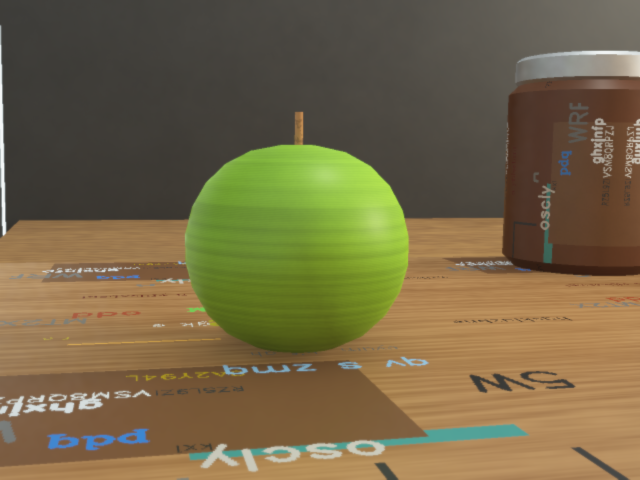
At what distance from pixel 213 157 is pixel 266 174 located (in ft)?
1.86

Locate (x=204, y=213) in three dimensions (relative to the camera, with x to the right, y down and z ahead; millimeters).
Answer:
(-33, -8, 224)

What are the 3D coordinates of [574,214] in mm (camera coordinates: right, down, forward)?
(134, -13, 412)

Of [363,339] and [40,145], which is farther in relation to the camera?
[40,145]

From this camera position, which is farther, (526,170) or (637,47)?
(637,47)

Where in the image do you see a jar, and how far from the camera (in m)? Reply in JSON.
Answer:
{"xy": [574, 164], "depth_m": 0.410}

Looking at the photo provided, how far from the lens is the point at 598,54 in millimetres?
404

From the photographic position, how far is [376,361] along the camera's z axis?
0.23 meters

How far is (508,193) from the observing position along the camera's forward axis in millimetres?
448

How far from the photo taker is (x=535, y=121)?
42.2cm

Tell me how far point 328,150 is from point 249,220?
3.7 cm

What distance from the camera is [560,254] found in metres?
0.42

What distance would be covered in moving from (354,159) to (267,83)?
1.858 feet

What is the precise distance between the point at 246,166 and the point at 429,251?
330mm

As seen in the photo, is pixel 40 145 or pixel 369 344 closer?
pixel 369 344

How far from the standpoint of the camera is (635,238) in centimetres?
41.2

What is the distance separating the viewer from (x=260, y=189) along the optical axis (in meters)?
0.22

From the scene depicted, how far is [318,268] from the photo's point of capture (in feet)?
0.69
